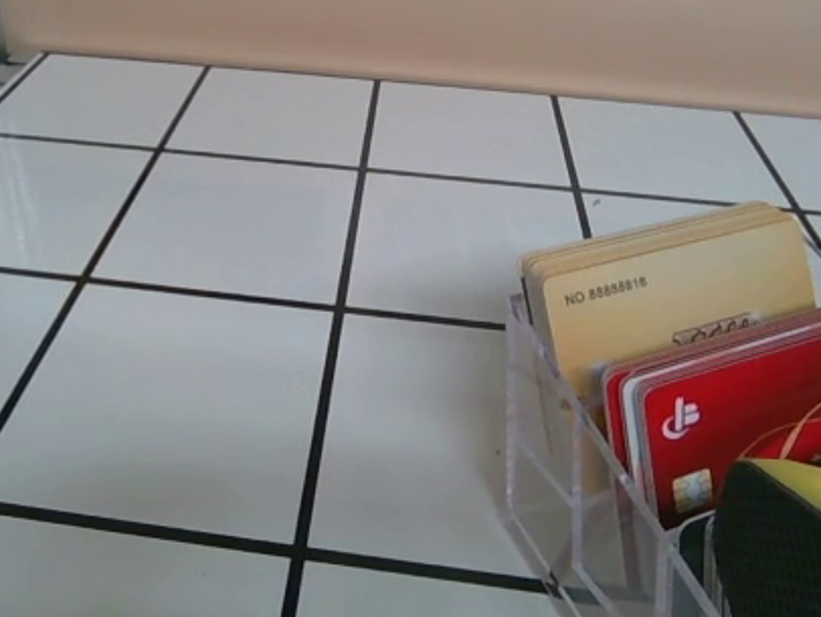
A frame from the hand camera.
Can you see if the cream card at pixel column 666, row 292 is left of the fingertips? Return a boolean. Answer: False
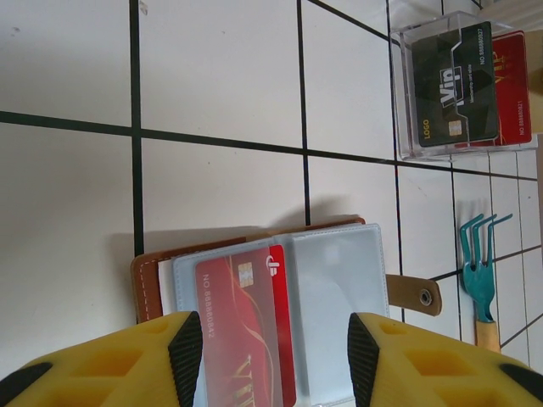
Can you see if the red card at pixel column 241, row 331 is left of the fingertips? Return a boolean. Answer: True
